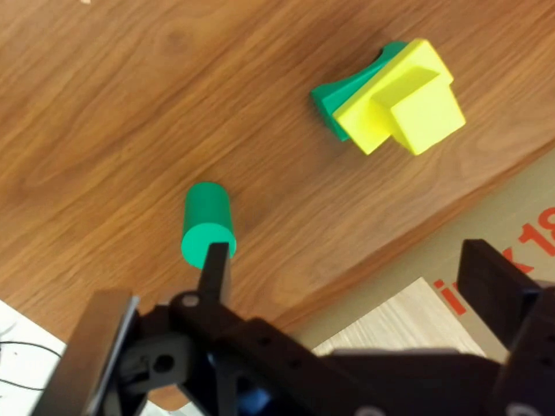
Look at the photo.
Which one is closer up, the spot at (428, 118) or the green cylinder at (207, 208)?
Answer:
the spot at (428, 118)
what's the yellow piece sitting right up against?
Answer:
another green block
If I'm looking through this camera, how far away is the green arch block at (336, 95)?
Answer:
0.239 meters
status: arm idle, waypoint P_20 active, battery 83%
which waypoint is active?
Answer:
The active waypoint is P_20.
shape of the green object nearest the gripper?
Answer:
It's a cylinder.
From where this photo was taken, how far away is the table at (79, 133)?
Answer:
0.253 meters
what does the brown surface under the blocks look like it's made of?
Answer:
It looks like wood, with visible grain.
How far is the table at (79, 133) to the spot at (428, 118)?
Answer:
0.197 meters
